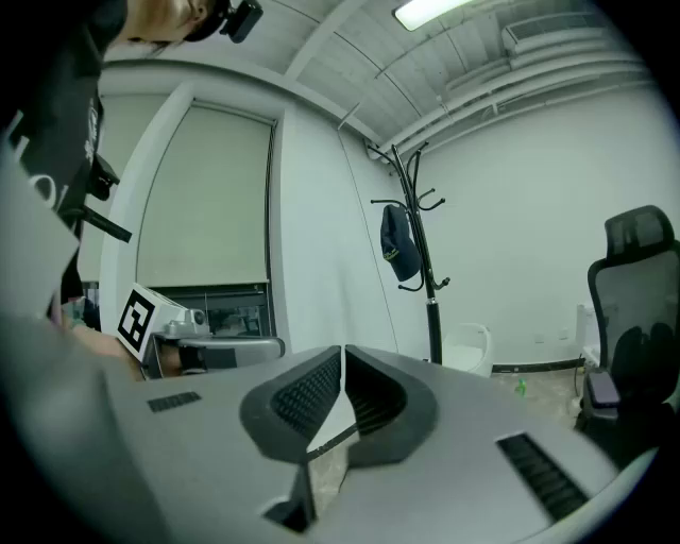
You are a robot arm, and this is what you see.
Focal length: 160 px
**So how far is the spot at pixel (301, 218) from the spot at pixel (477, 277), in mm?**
1686 millimetres.

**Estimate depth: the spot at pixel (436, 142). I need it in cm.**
145 centimetres.

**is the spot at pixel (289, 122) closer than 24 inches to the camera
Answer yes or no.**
No.

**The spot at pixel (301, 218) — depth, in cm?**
96 centimetres.

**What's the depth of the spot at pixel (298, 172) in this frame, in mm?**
1002 millimetres.

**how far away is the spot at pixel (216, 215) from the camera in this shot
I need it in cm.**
82 centimetres.

